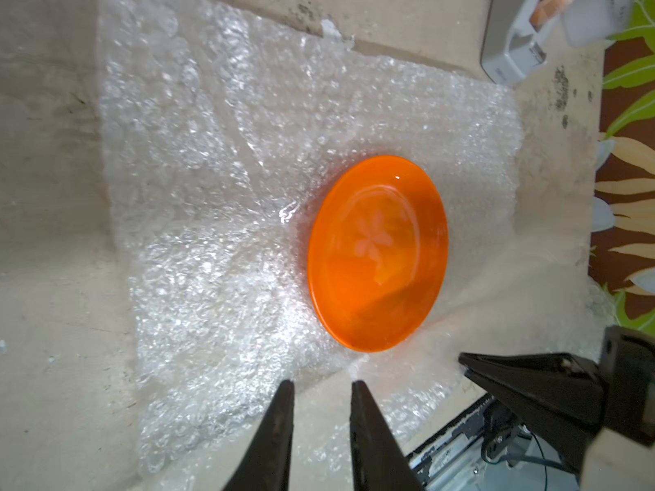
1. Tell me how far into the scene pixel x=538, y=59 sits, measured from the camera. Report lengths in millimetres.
276
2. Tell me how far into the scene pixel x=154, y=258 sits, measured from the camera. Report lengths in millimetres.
158
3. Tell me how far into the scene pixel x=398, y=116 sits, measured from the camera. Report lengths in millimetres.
243
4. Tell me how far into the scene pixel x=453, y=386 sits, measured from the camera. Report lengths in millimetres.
336
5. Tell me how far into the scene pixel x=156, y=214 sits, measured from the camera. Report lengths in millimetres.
156
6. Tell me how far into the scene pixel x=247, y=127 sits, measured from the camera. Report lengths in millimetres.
176
